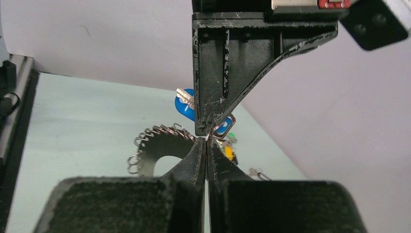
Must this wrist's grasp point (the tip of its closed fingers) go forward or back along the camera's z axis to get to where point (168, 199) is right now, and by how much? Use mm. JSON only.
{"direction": "back", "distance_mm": 117}

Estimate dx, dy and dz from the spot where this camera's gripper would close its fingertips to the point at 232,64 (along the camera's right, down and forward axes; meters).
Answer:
(0.019, -0.056, 0.003)

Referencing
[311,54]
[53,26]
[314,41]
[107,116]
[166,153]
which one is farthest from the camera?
[311,54]

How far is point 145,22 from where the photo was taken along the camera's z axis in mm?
640

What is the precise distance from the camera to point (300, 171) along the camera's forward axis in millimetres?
679

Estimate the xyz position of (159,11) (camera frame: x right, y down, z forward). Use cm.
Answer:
(-14.6, -32.4, 63.9)

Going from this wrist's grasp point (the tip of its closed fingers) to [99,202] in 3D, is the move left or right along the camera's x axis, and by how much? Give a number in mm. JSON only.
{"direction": "left", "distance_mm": 16}

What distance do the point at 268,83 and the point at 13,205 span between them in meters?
0.776

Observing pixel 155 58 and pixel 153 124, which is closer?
pixel 153 124

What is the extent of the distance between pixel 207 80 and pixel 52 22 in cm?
61.1

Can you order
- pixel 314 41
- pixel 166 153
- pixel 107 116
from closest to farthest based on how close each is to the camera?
1. pixel 314 41
2. pixel 166 153
3. pixel 107 116

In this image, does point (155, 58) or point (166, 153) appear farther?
point (155, 58)

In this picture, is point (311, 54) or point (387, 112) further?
point (311, 54)

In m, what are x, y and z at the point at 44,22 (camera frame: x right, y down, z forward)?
(-0.426, -0.249, 0.540)

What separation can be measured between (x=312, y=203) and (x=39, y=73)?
0.699 meters

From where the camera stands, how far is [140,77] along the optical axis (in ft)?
2.470

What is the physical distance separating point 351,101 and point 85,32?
779 mm

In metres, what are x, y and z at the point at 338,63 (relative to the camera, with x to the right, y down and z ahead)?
(0.389, -0.158, 0.613)

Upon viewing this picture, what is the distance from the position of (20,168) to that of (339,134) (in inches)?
29.07

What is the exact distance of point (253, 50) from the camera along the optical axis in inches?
5.96

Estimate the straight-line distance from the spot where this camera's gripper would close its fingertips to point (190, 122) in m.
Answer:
0.497

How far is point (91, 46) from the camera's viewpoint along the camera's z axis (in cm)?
62.1

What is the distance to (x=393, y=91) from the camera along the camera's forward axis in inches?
20.00

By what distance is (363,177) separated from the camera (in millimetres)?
546

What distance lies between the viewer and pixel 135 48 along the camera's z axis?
678mm

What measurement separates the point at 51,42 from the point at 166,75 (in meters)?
0.356

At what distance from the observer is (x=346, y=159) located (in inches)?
22.84
